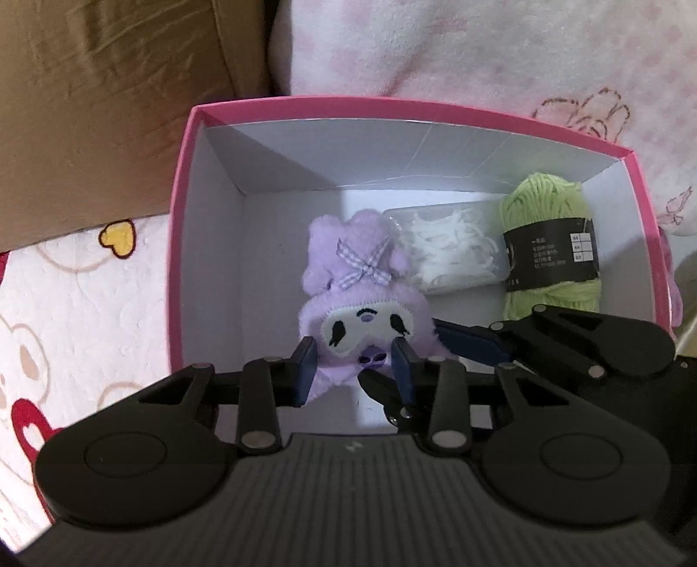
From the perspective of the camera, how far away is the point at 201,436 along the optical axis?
5.6 cm

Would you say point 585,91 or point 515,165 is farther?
point 515,165

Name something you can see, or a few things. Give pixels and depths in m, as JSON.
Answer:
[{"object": "purple plush toy", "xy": [360, 288], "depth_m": 0.160}, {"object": "pink fleece cloth", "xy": [479, 52], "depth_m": 0.121}, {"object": "brown cardboard box", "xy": [108, 109], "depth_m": 0.107}, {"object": "green yarn skein", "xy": [548, 244], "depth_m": 0.178}]

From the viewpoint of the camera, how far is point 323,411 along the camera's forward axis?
0.208 m

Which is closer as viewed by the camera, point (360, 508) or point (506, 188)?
point (360, 508)

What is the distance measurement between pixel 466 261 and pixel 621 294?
132 millimetres

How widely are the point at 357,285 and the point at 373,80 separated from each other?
4.05 inches

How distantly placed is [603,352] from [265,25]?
23.5 centimetres

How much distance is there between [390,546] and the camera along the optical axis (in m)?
0.034

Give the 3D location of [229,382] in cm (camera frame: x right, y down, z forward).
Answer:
(-3.7, 3.5, 9.1)

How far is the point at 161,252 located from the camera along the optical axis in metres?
0.213

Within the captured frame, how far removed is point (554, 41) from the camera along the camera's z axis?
0.349ft

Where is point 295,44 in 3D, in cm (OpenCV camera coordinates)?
(-3.0, -11.9, 14.1)

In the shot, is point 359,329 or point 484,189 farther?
point 484,189

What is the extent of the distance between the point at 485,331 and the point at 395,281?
54mm

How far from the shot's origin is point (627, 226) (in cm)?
17.3

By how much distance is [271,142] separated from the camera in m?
0.160

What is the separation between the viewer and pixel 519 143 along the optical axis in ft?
0.534
